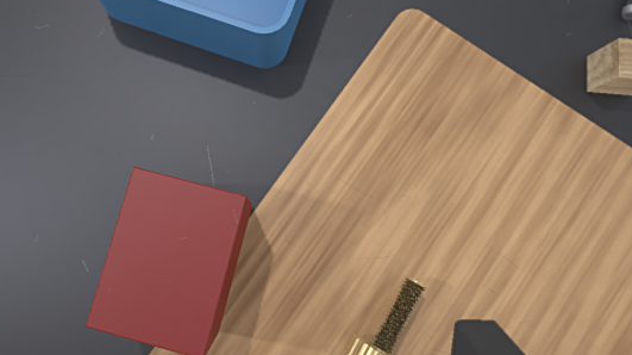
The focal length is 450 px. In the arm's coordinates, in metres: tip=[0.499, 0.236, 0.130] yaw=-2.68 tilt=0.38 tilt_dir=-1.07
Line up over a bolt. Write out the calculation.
Bolt: at (381, 349)
Where the gripper would land: (247, 286)
Offset right in the image ≈ 0.066 m
Offset up in the image ≈ -0.028 m
Image right, in the arm's axes = (cos(yaw), sin(yaw)) = (cos(-2.68), sin(-2.68)) = (-0.895, -0.445)
Image up, in the arm's axes = (-sin(yaw), cos(yaw)) = (0.445, -0.895)
Move = offset right × image right + offset up × image up = 0.066 × (-0.895, -0.445) + (-0.028) × (0.445, -0.895) = (-0.072, -0.004) m
New position = tip + move = (0.499, 0.236) + (-0.072, -0.004) = (0.427, 0.232) m
Distance to move = √((-0.072)² + (-0.004)²) = 0.072 m
Lined up before the move (within 0.02 m)? 0.072 ≥ 0.02, so no
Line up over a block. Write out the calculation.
Block: at (170, 263)
Where the gripper would land: (247, 286)
Offset right in the image ≈ -0.030 m
Offset up in the image ≈ 0.015 m
Image right, in the arm's axes = (cos(yaw), sin(yaw)) = (cos(-2.68), sin(-2.68)) = (-0.895, -0.445)
Image up, in the arm's axes = (-sin(yaw), cos(yaw)) = (0.445, -0.895)
Move = offset right × image right + offset up × image up = -0.030 × (-0.895, -0.445) + 0.015 × (0.445, -0.895) = (0.034, 0.000) m
New position = tip + move = (0.499, 0.236) + (0.034, 0.000) = (0.533, 0.236) m
Distance to move = √(0.034² + 0.000²) = 0.034 m
Lined up before the move (within 0.02 m)? 0.034 ≥ 0.02, so no
